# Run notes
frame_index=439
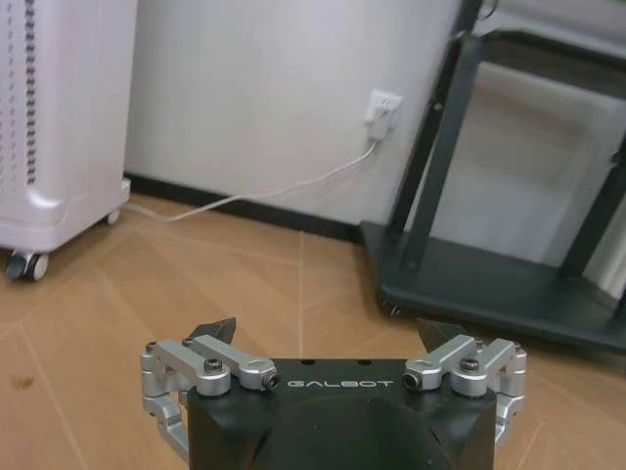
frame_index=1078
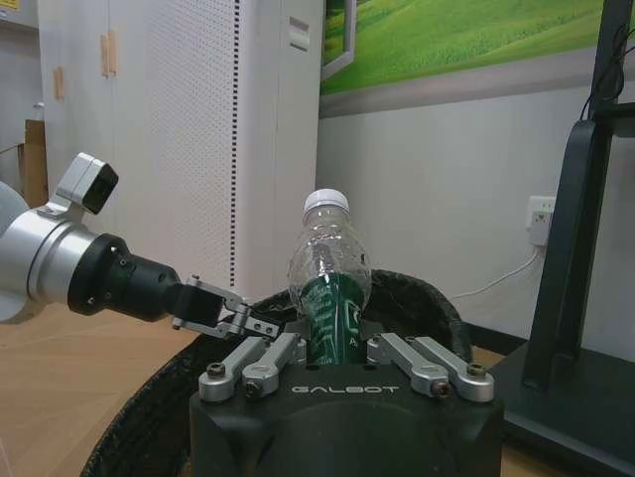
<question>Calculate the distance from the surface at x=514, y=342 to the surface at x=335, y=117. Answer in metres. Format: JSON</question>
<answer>{"value_m": 0.922}</answer>
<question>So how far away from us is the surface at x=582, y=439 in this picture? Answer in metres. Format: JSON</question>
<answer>{"value_m": 0.560}</answer>
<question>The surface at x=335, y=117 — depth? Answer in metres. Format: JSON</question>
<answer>{"value_m": 1.396}</answer>
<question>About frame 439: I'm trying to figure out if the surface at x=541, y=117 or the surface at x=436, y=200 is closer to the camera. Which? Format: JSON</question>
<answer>{"value": "surface at x=436, y=200"}</answer>
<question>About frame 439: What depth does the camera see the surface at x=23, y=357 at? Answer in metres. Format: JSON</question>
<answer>{"value_m": 0.475}</answer>
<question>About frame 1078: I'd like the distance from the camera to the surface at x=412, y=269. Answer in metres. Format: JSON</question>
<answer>{"value_m": 1.221}</answer>
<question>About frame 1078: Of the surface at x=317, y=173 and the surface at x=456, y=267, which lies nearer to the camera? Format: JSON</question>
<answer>{"value": "surface at x=456, y=267"}</answer>
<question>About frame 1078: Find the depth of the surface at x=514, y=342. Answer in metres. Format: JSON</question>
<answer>{"value_m": 1.016}</answer>
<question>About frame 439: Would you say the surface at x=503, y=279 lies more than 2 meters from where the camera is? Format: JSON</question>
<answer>{"value": false}</answer>
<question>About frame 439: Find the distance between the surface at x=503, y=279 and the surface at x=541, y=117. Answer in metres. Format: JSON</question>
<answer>{"value_m": 0.467}</answer>
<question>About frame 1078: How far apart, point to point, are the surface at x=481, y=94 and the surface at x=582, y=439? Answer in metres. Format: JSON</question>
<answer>{"value_m": 0.833}</answer>
